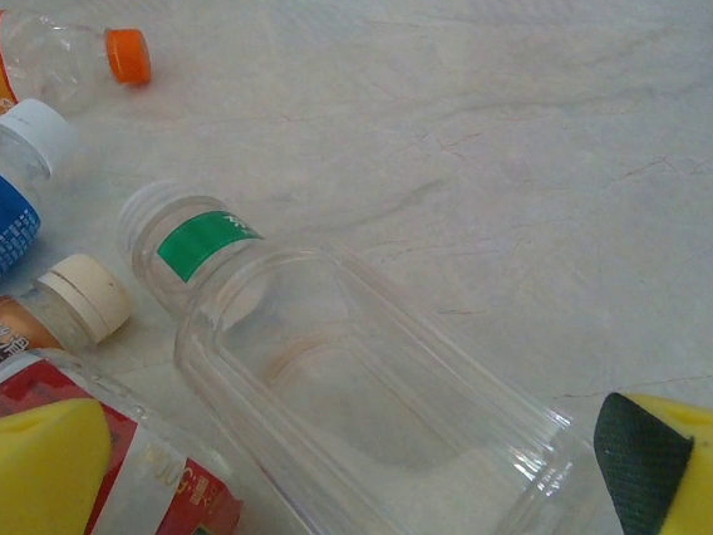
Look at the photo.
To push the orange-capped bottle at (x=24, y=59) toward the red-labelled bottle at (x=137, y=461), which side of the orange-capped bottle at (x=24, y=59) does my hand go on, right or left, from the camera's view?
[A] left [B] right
[A] left
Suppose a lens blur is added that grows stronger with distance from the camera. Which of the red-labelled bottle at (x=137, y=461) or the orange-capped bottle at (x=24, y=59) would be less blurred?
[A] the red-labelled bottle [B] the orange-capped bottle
[A] the red-labelled bottle
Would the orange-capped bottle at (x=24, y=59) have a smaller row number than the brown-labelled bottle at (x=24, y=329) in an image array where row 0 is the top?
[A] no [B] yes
[B] yes
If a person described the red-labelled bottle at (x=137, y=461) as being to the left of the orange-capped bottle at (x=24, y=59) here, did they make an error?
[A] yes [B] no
[A] yes
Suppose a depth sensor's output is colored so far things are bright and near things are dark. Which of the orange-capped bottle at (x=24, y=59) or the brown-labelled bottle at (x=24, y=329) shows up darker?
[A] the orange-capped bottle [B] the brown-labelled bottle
[B] the brown-labelled bottle
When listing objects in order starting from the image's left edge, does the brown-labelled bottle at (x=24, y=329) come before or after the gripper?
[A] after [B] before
[B] before
